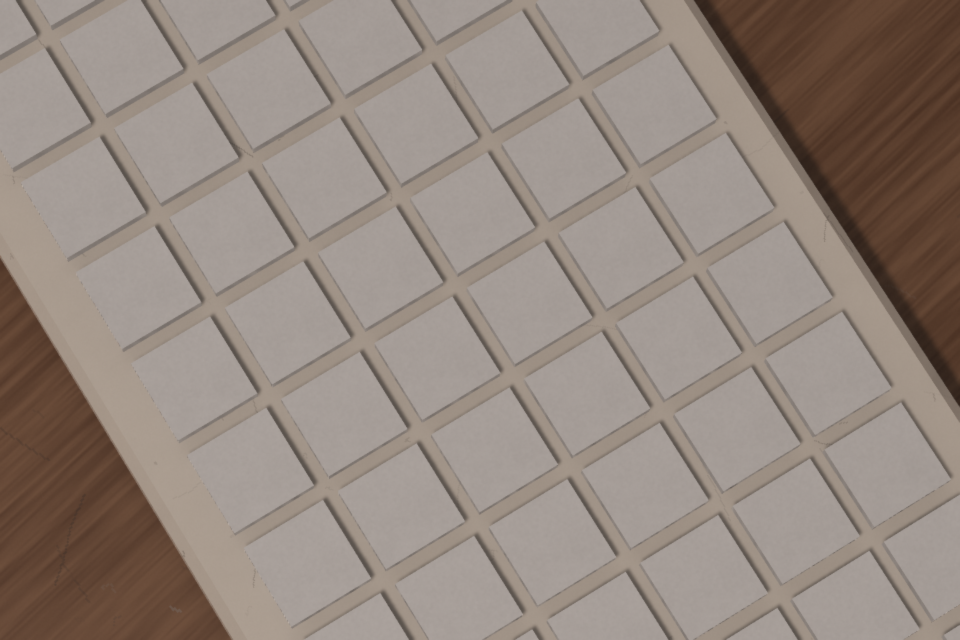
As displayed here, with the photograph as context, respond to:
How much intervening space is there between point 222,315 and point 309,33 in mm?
53

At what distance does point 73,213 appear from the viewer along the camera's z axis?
61.7cm

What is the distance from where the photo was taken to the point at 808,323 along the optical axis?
61.9 cm

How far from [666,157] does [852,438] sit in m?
0.06

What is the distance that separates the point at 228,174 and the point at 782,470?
11.1cm

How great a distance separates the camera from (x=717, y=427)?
2.008 ft

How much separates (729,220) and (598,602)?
0.07 meters

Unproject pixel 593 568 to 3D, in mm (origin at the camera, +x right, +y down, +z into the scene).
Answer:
(20, 43, 606)

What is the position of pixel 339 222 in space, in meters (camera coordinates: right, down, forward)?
(-0.025, -0.017, 0.619)

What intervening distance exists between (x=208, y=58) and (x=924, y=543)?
0.501 ft

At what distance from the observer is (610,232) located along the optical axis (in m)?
0.62

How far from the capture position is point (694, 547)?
607 mm

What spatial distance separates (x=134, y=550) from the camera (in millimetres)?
622

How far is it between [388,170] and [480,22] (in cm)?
3.2

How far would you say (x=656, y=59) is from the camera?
62.5 centimetres

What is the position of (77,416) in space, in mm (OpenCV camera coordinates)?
(-72, 17, 626)

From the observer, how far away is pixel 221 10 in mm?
625

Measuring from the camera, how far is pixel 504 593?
0.60m
